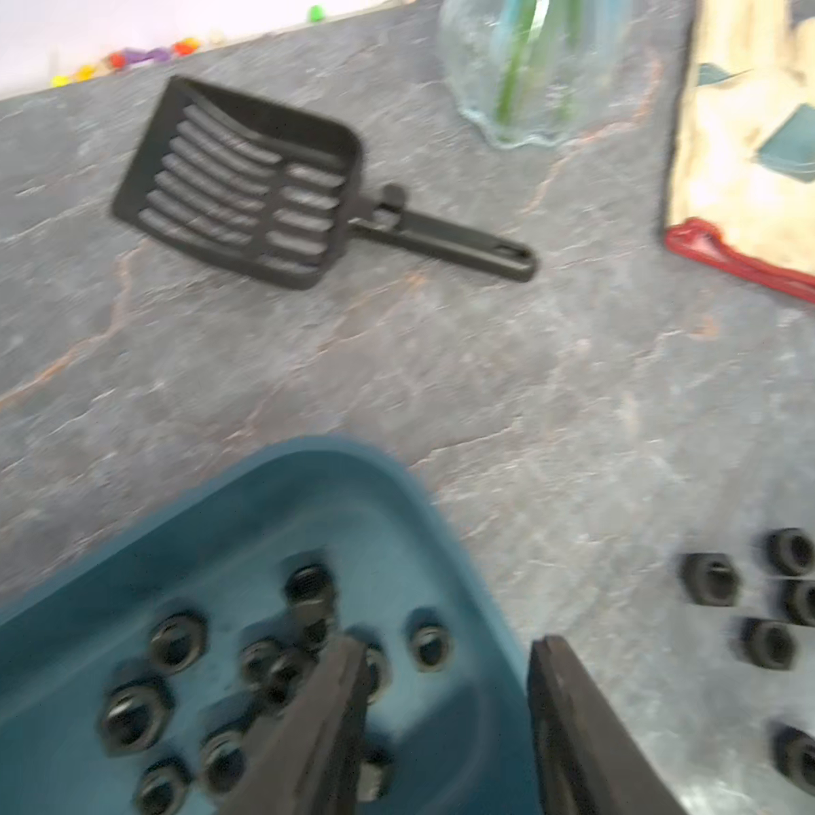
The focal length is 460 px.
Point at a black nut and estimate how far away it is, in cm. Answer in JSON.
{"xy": [710, 575], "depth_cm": 23.1}
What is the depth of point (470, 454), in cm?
24.8
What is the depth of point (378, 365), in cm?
25.8
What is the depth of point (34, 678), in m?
0.19
